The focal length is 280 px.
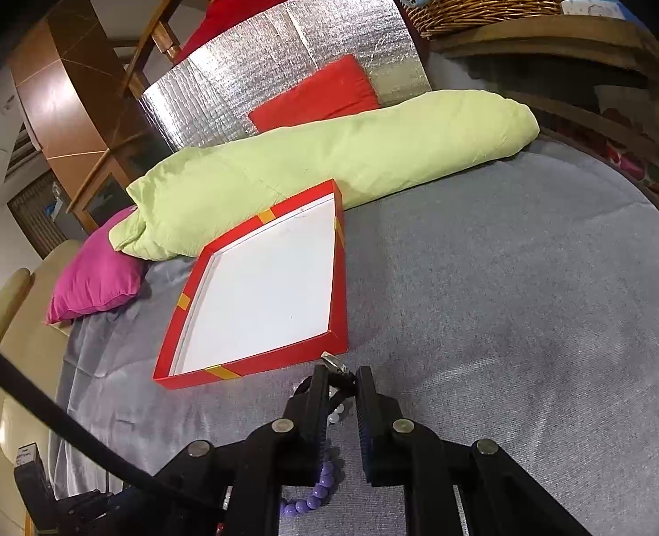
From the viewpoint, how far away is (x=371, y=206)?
37.8cm

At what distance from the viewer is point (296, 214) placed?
41.8 centimetres

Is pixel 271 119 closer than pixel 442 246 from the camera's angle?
No

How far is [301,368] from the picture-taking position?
22.1cm

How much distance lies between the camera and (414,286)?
0.24 m

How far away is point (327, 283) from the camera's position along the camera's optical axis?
0.897 feet

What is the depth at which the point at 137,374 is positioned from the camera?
33.9cm

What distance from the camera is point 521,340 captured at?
0.15 m

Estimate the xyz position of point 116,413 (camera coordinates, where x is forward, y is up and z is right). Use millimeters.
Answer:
(296, -217, -351)

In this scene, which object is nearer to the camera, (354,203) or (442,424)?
(442,424)

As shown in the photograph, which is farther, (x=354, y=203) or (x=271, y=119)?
(x=271, y=119)

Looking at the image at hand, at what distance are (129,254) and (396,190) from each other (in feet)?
1.94

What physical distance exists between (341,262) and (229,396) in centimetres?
17.6

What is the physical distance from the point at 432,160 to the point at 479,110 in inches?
4.45

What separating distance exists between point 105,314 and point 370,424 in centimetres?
79.6

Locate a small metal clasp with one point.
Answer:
(334, 361)

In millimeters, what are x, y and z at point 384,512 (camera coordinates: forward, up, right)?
(112, -143, 32)

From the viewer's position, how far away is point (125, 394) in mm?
319
